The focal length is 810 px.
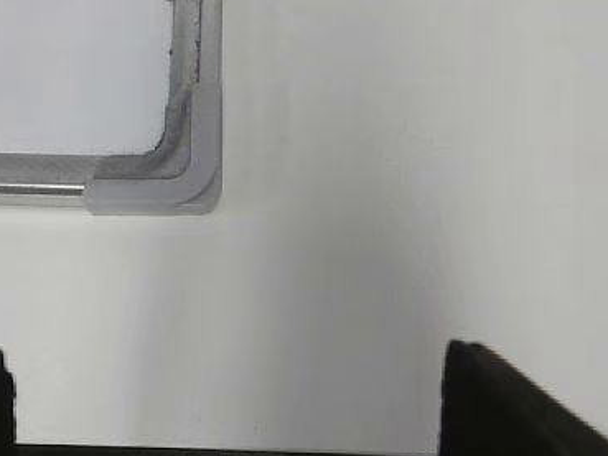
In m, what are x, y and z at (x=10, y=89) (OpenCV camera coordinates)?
(-0.110, -0.052, 0.295)

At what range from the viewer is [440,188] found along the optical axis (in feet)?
0.998

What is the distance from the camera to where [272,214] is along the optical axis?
0.976ft

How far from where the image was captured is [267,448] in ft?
0.917

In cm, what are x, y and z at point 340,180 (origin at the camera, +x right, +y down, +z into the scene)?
(1.3, -1.8, 30.2)

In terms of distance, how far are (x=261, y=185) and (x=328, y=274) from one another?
0.041 metres

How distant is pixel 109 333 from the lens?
0.283m

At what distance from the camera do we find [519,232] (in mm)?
303

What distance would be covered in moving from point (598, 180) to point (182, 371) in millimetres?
167

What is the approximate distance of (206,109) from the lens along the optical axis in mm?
291

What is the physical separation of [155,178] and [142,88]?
38 mm

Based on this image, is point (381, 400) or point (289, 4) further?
point (289, 4)

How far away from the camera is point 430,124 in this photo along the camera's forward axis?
0.310 m

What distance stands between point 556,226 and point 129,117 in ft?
0.528

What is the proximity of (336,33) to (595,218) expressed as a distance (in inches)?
4.62

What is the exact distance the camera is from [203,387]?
0.282 m

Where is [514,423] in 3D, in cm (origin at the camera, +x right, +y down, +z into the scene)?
(2.4, 2.3, 9.7)

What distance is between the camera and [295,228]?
0.297 m

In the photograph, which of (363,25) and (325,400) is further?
(363,25)

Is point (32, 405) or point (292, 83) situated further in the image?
point (292, 83)

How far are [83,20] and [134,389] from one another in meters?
0.140
